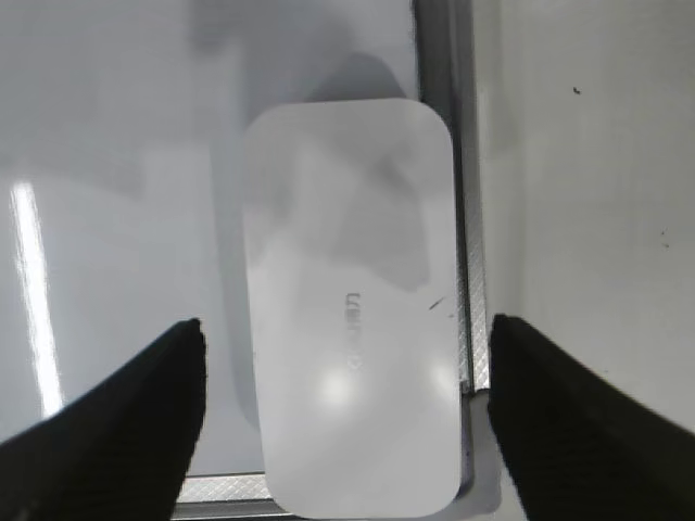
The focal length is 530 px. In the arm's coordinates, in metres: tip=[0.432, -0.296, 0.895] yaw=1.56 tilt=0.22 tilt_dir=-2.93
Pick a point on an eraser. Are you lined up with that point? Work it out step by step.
Eraser: pixel (348, 315)
Where the gripper would land: (347, 306)
Error right in the image ≈ 0.000 m
Error up in the image ≈ -0.002 m
Image right, in the arm's axes = (cos(yaw), sin(yaw)) = (cos(1.56), sin(1.56)) = (0.011, 1.000)
Image up, in the arm's axes = (-sin(yaw), cos(yaw)) = (-1.000, 0.011)
Move = error right × image right + error up × image up = 0.000 × (0.011, 1.000) + (-0.002) × (-1.000, 0.011) = (0.002, 0.000) m
Goal = tip + move = (0.432, -0.296) + (0.002, 0.000) = (0.434, -0.296) m
Length of the move = √(0.002² + 0.000²) = 0.002 m
Lined up (within 0.02 m)? 0.002 < 0.02, so yes
